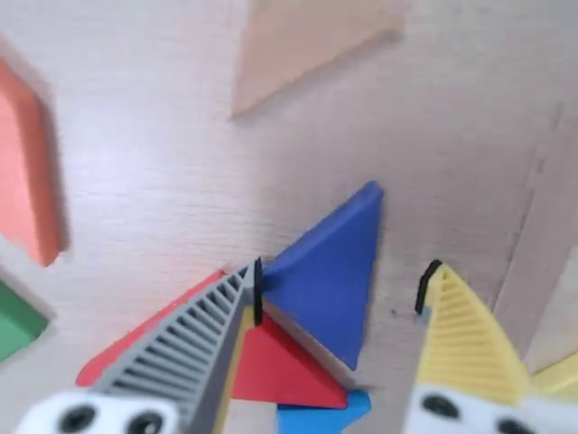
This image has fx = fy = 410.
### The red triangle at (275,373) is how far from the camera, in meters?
0.137

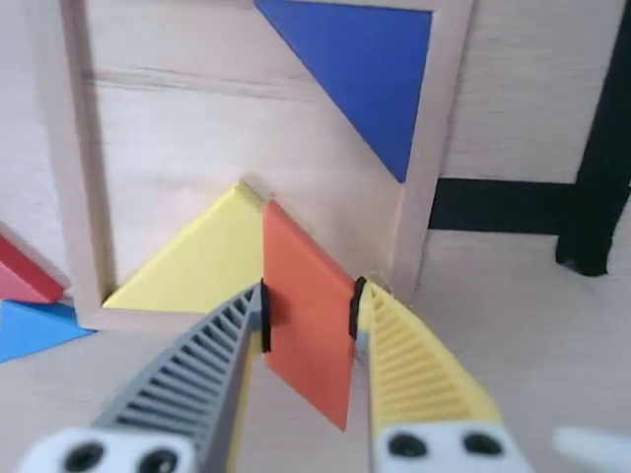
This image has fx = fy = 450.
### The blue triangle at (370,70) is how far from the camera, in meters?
0.131

